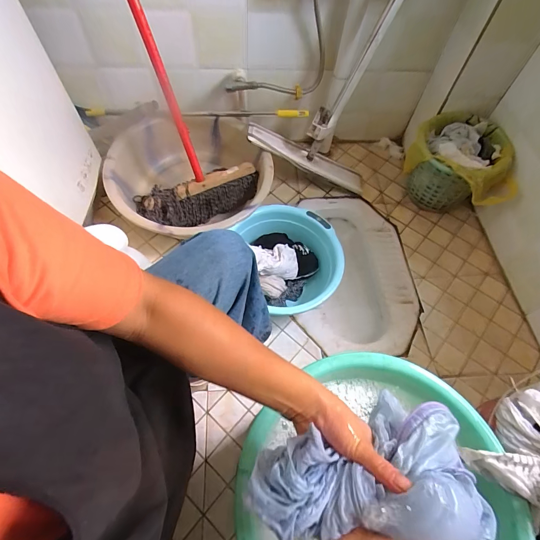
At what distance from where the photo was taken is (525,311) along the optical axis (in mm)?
948

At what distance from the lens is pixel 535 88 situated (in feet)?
3.119

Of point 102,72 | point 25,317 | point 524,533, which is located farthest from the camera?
point 102,72

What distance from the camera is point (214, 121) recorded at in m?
1.075

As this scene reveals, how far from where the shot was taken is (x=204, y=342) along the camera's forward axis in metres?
0.332

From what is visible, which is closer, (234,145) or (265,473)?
(265,473)

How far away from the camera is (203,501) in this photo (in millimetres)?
698

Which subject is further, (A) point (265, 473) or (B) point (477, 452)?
(B) point (477, 452)

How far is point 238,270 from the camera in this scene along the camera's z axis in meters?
0.491

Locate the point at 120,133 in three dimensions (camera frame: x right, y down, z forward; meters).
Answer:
(-0.513, -0.469, 1.113)

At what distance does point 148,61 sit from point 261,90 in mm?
327

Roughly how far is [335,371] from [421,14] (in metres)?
0.954

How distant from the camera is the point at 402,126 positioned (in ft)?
3.960

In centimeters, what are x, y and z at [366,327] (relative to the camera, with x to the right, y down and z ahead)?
(30.4, 18.3, 102.5)

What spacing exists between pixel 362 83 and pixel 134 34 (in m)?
0.669

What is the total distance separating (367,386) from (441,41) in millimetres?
1041

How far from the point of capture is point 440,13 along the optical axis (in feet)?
2.911

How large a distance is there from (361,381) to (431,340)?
0.508 m

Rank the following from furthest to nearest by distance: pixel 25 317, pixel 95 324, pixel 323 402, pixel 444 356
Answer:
pixel 444 356
pixel 323 402
pixel 95 324
pixel 25 317

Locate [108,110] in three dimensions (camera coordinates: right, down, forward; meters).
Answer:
(-0.535, -0.530, 1.080)

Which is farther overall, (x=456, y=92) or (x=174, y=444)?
(x=456, y=92)

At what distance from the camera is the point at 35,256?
21.1cm

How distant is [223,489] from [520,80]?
1.380m
